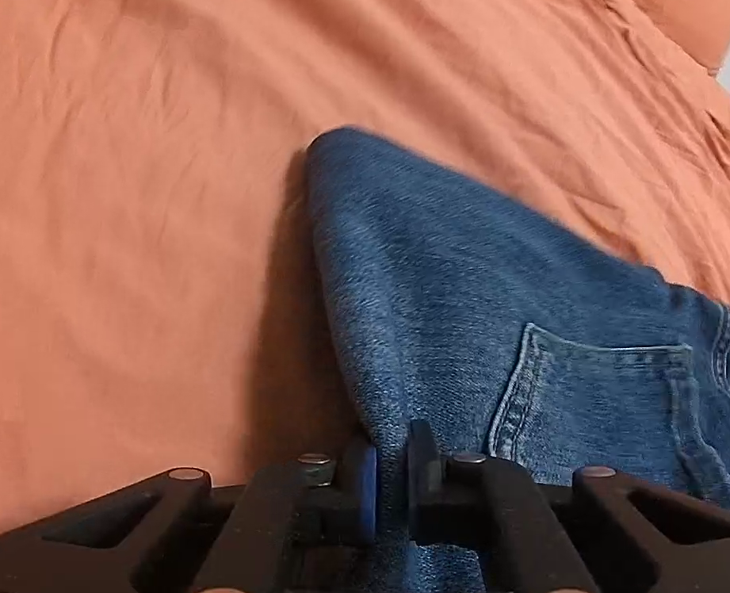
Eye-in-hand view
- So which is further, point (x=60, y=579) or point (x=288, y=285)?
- point (x=288, y=285)
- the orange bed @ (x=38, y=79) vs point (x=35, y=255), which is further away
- the orange bed @ (x=38, y=79)
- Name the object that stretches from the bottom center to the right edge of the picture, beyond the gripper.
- It is a blue denim garment with a pocket.
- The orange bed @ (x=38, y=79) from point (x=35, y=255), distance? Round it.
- 3 inches
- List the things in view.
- Blue denim garment, orange fabric sheet, black gripper jaws
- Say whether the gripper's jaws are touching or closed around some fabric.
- Yes, the jaws are closed around some fabric.
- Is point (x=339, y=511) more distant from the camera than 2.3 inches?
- yep
